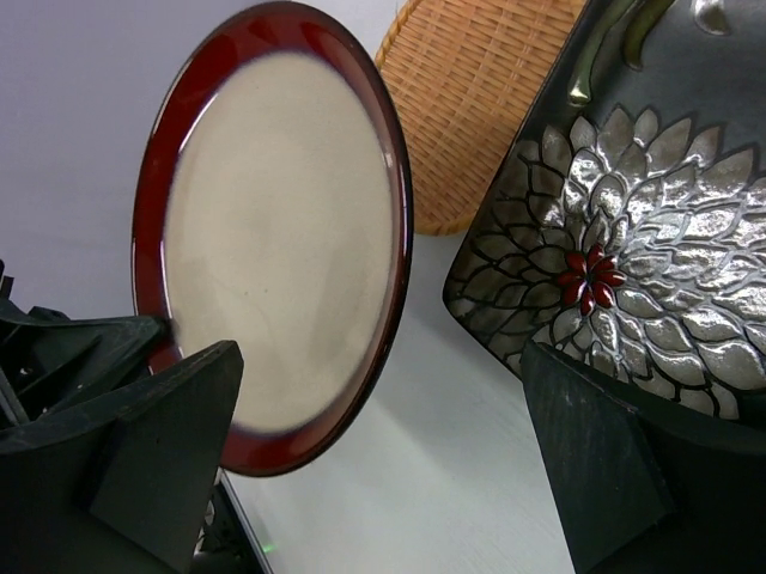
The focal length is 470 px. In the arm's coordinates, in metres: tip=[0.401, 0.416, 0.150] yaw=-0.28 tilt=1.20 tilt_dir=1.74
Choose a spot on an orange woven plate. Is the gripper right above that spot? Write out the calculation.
Orange woven plate: at (463, 65)
Spot straight below the gripper: (379, 351)
Error right in the picture ~ -0.058 m (as if seen from straight overhead; perspective puts the point's pixel right of the landing spot)
Error up in the picture ~ 0.180 m
Picture right, in the arm's axes = (cos(yaw), sin(yaw)) = (cos(-0.28), sin(-0.28)) = (0.961, -0.276)
Picture up, in the arm's axes = (-sin(yaw), cos(yaw)) = (0.276, 0.961)
Move = error right * picture right + error up * picture up = -0.058 * (0.961, -0.276) + 0.180 * (0.276, 0.961) = (-0.006, 0.189) m
Target = tip + move = (0.401, 0.416) + (-0.006, 0.189) = (0.395, 0.605) m
Length of the move = sqrt((-0.006)**2 + 0.189**2) = 0.189 m
Lined up (within 0.02 m)? 0.189 >= 0.02, so no
